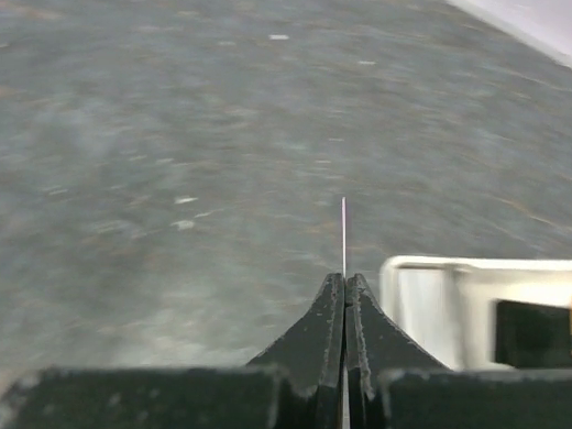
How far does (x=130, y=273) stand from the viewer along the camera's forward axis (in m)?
0.440

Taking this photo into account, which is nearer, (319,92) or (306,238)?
(306,238)

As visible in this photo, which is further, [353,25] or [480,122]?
[353,25]

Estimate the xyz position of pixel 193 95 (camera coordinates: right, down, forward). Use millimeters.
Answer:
(-91, -120, 501)

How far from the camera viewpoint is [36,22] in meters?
0.545

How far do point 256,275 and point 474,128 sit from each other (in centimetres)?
26.3

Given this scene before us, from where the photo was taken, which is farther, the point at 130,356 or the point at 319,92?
the point at 319,92

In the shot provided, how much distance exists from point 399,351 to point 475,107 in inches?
17.77

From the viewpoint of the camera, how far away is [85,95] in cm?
50.9

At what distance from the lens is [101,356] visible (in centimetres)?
41.7

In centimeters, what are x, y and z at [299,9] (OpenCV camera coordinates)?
(1.7, -22.6, 53.2)

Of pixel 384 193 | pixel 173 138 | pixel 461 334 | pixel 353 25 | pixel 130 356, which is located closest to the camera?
pixel 461 334

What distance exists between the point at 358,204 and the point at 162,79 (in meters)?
0.239

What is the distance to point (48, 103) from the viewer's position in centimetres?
50.8

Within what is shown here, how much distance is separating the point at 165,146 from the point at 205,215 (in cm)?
8.3

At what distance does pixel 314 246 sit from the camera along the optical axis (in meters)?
0.436

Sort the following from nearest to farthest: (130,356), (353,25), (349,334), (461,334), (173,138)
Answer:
(349,334) < (461,334) < (130,356) < (173,138) < (353,25)

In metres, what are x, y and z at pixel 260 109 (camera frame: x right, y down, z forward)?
(-0.024, -0.106, 0.490)

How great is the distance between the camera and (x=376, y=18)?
0.521 metres

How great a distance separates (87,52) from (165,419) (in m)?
0.562

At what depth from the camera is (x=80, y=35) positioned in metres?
0.535

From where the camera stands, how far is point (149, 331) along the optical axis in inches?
16.60

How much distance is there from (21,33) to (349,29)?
13.52 inches
